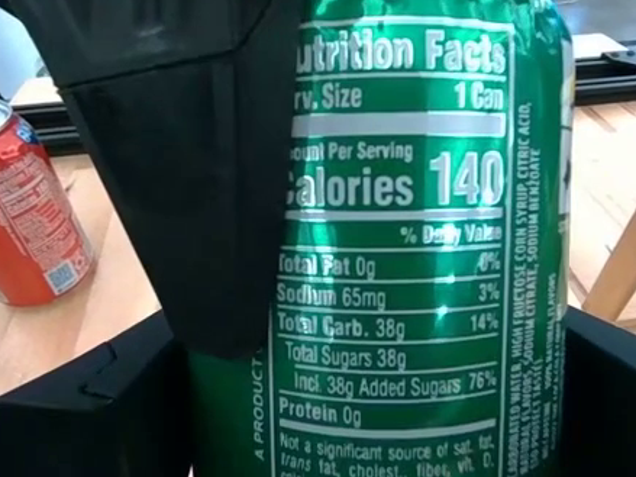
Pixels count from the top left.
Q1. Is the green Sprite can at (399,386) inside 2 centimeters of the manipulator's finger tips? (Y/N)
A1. N

